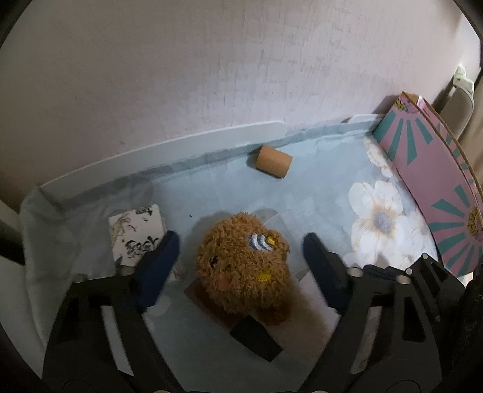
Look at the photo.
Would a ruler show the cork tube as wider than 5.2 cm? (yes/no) no
